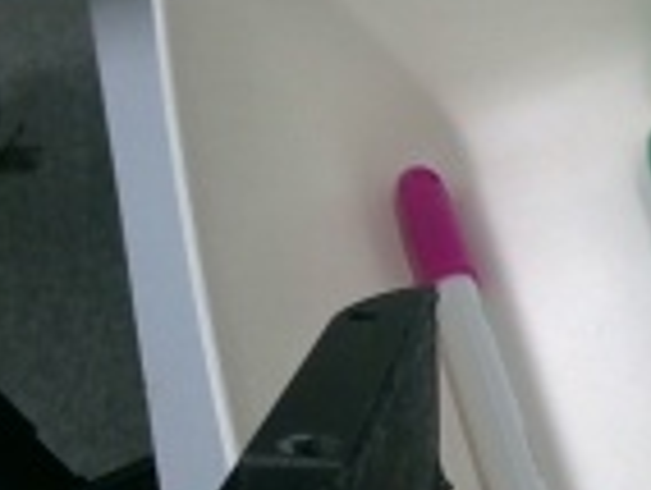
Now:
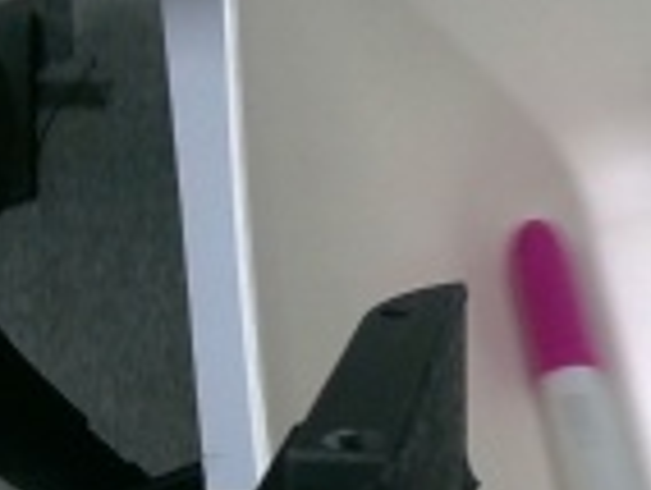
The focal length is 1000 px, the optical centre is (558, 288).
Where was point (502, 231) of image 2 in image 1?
[390, 177]
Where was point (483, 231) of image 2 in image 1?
[377, 178]
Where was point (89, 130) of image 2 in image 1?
[19, 194]
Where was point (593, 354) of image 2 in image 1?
[477, 264]
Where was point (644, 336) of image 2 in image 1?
[522, 252]
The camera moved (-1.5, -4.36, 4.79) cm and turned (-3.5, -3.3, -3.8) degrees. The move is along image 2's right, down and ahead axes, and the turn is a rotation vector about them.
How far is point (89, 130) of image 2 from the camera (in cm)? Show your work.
Same point in image 1: (19, 194)
Lens distortion: small
With the camera's turn undone = (19, 194) rotated by (3.5, 3.3, 3.8) degrees = (96, 102)
Shift in y = 102 − 130 = -28 px
Pixels from centre = 102 − 288 = -186 px
Depth = (focal length × move down − pixels from centre × move ahead) / shift = (1000 × (-4.36) − (-186) × 4.79) / (-28) = (-4360 − (-890.94)) / (-28) = -3469.06 / (-28) = 123.9 cm
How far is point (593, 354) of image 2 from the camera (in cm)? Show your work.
Same point in image 1: (477, 264)
Lens distortion: small
With the camera's turn undone = (477, 264) rotated by (3.5, 3.3, 3.8) degrees = (538, 199)
Shift in y = 199 − 354 = -155 px
Pixels from centre = 199 − 288 = -89 px
Depth = (focal length × move down − pixels from centre × move ahead) / shift = (1000 × (-4.36) − (-89) × 4.79) / (-155) = (-4360 − (-426.31)) / (-155) = -3933.69 / (-155) = 25.4 cm
